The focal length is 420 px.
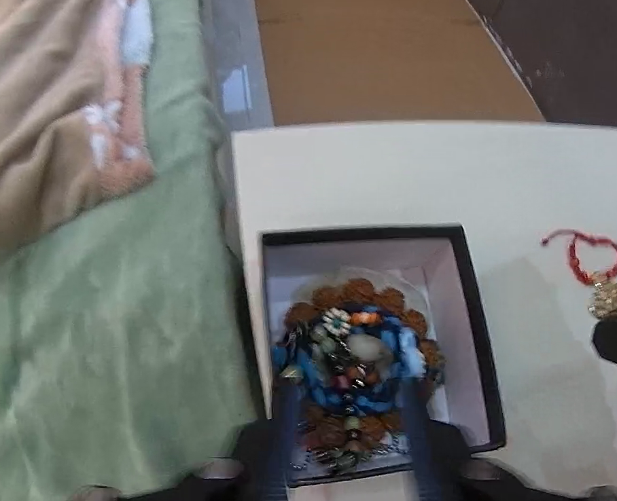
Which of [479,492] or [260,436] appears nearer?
[479,492]

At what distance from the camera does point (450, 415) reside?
0.22m

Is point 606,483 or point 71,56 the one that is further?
point 71,56

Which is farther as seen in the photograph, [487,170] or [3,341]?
[487,170]

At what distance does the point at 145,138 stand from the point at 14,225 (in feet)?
0.39

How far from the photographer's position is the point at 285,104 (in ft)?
2.92

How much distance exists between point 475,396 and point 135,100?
314 millimetres

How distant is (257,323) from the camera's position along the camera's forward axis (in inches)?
9.29

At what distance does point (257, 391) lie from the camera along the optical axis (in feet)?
0.79

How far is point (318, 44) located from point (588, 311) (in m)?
0.94

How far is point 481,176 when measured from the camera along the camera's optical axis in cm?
29.5

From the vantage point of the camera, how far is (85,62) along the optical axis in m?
0.29

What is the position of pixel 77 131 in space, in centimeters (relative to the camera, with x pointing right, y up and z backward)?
(-15.9, 8.3, -24.6)

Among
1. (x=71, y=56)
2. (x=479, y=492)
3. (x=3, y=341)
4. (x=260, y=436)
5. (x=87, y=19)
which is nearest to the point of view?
(x=479, y=492)

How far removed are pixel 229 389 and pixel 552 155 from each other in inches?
12.38

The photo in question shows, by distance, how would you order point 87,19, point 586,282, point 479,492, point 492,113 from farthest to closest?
1. point 492,113
2. point 87,19
3. point 586,282
4. point 479,492

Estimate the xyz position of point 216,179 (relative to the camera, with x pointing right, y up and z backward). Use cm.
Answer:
(-6.7, 5.2, -29.6)

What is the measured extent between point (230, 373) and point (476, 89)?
993 millimetres

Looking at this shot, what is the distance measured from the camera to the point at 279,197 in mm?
274

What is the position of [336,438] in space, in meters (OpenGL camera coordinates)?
(0.013, -0.093, -0.193)

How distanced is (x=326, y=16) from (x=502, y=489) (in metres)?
1.20

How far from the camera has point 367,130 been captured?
0.30 metres

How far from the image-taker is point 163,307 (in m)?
0.24
